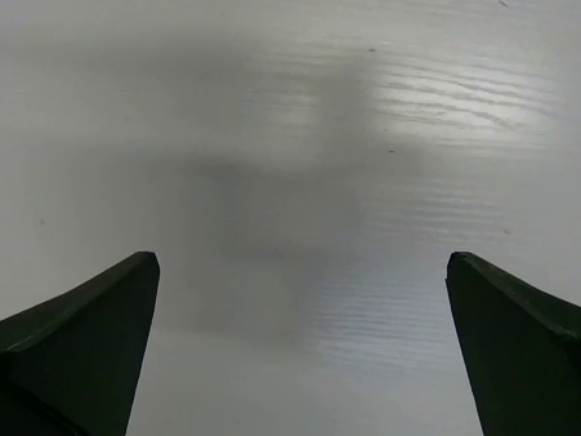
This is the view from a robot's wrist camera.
pixel (x=432, y=223) depth from viewpoint: 22.3 centimetres
pixel (x=390, y=210) depth from viewpoint: 22.3 centimetres
estimated depth of pixel (x=269, y=78): 21.5 centimetres
camera-to-pixel (x=16, y=391) distance: 8.2 centimetres
